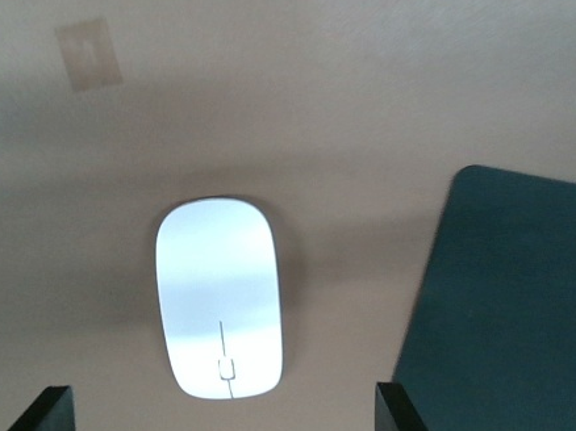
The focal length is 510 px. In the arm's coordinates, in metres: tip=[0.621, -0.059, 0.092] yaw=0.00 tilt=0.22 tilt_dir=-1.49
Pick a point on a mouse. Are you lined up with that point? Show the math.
Mouse: at (218, 316)
Going straight down, the gripper lands at: (234, 276)
Offset right in the image ≈ -0.008 m
Offset up in the image ≈ -0.021 m
Image right, in the arm's axes = (cos(yaw), sin(yaw)) = (cos(0.00), sin(0.00)) = (1.000, 0.000)
Image up, in the arm's axes = (-sin(yaw), cos(yaw)) = (0.000, 1.000)
Move = offset right × image right + offset up × image up = -0.008 × (1.000, 0.000) + (-0.021) × (0.000, 1.000) = (-0.008, -0.021) m
Goal = tip + move = (0.621, -0.059) + (-0.008, -0.021) = (0.613, -0.080) m
Length of the move = √((-0.008)² + (-0.021)²) = 0.022 m
Lined up (within 0.02 m)? 0.022 ≥ 0.02, so no
